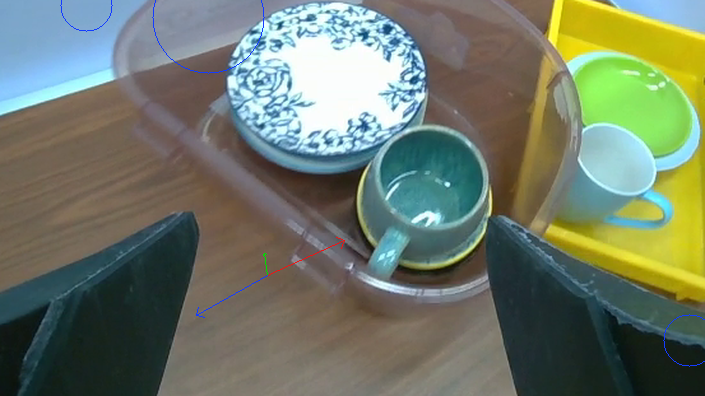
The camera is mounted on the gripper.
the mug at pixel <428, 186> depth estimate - 45.0 cm.
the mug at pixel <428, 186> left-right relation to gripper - Right.
